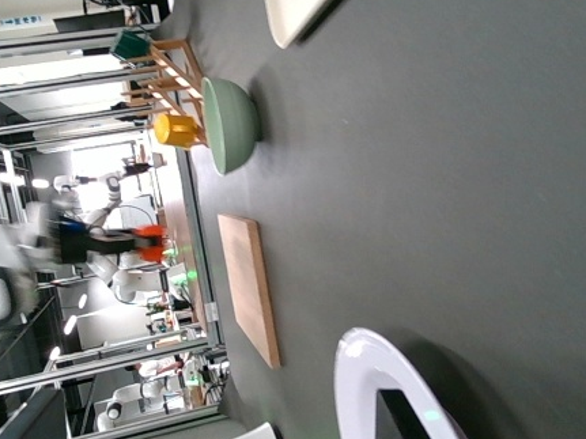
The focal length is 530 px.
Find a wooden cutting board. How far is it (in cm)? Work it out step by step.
Pixel: (242, 242)
Endpoints: (237, 217), (260, 354)
Size in pixels = sqrt((260 - 237)**2 + (354 - 217)**2) = 139 px
True size ~ 24.5 cm
Depth = focal length * true size / size in pixels = 530 * 24.5 / 139 = 93.4 cm
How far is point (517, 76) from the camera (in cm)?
22.6
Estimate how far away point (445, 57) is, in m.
0.274
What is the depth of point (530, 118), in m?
0.224
